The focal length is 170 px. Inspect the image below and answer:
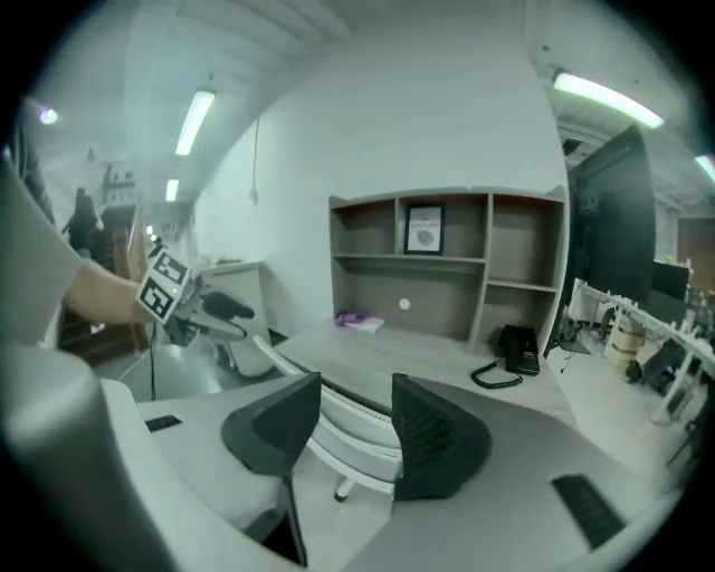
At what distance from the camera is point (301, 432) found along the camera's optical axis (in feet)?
0.263

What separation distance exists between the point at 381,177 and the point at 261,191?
109.3 centimetres

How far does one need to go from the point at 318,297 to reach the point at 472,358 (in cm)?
89.1

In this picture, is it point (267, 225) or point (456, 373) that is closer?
point (456, 373)

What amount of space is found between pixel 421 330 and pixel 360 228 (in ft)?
1.859

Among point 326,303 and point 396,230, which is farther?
point 326,303

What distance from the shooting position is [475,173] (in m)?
0.480

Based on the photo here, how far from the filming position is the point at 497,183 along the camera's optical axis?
44.8 centimetres

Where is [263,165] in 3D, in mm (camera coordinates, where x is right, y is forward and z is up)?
(-789, 1130, 1050)

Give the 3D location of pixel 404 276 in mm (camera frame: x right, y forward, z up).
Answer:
(217, 734, 60)

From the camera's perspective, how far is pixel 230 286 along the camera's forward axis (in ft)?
2.849

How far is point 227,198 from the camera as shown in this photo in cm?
160.5

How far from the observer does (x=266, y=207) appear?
3.926 ft

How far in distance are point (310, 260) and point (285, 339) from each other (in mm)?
810

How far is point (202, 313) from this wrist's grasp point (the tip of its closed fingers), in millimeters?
266

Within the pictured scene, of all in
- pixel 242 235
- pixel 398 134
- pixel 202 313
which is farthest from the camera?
pixel 242 235

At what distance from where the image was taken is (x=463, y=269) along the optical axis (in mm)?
592

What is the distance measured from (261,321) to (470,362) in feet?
3.888

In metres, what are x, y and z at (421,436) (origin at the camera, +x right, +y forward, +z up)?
(0.036, 0.071, -0.080)

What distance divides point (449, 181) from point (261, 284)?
5.220ft

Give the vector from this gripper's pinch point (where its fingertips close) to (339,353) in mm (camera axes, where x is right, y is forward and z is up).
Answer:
(-58, 502, -186)

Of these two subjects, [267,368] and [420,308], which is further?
[267,368]

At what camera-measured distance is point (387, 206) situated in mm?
660

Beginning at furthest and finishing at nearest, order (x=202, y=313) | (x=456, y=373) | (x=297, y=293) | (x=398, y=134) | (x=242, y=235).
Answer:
(x=242, y=235) → (x=297, y=293) → (x=398, y=134) → (x=456, y=373) → (x=202, y=313)

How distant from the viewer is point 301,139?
86.4 centimetres

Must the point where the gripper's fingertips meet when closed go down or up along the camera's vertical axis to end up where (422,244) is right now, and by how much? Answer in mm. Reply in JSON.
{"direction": "up", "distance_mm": 235}

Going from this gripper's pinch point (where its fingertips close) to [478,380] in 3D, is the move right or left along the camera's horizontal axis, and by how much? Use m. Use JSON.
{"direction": "right", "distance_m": 0.372}
